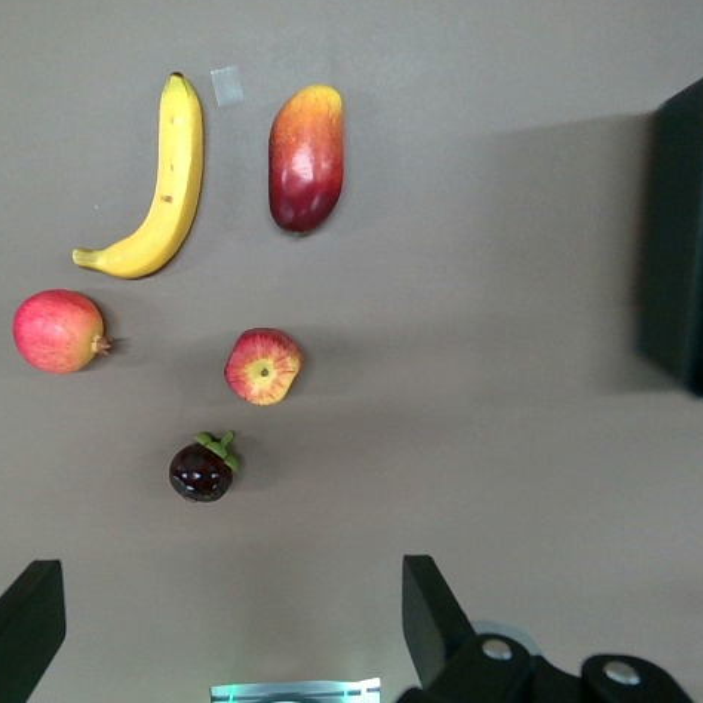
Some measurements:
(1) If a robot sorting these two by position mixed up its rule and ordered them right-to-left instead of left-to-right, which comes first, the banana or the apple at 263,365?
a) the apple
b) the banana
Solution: a
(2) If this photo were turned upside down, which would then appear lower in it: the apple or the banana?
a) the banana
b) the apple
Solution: a
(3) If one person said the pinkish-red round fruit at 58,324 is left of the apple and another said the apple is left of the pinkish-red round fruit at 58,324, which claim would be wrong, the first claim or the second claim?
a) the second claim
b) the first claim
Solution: a
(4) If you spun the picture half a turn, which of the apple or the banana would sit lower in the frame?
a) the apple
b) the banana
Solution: b
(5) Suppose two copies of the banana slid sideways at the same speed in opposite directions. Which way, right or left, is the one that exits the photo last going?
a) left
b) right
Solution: b
